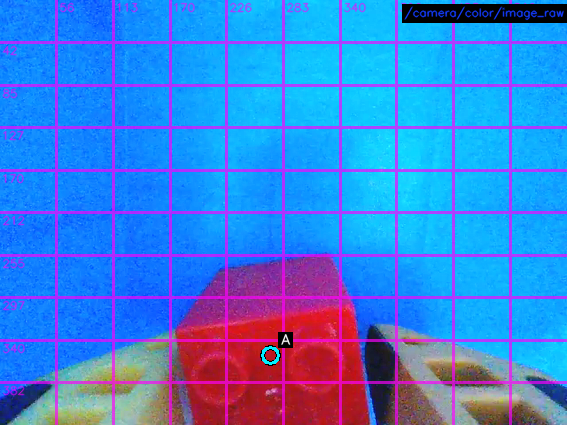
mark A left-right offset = 0.3 centimetres left
